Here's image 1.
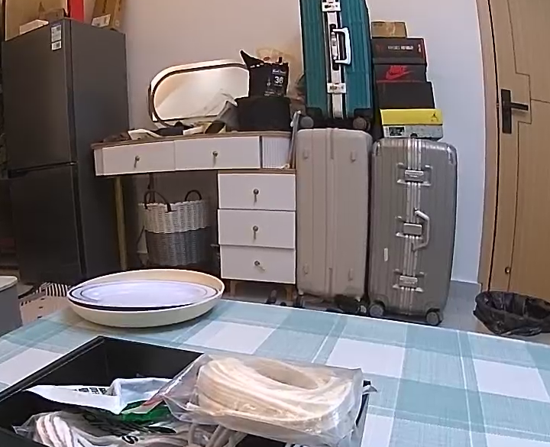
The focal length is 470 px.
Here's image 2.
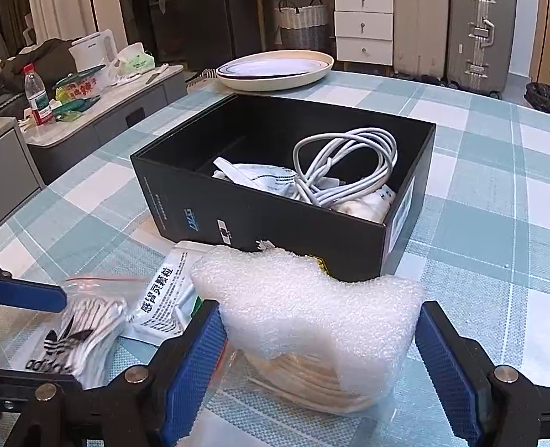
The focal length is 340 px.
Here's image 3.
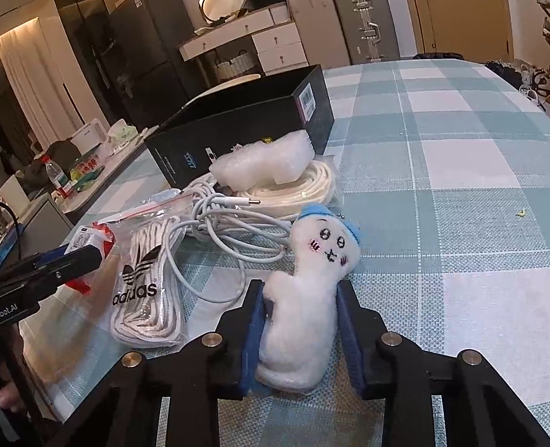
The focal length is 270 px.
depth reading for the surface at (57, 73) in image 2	5 feet.
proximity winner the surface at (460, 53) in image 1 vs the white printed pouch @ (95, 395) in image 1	The white printed pouch @ (95, 395) in image 1.
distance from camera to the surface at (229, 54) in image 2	7 feet.
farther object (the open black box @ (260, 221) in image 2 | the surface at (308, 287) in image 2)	The open black box @ (260, 221) in image 2.
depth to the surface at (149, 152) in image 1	7 feet.
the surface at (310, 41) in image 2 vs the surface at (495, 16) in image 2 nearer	The surface at (495, 16) in image 2.
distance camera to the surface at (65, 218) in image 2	1 foot.
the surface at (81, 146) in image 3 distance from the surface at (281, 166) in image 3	5 feet.
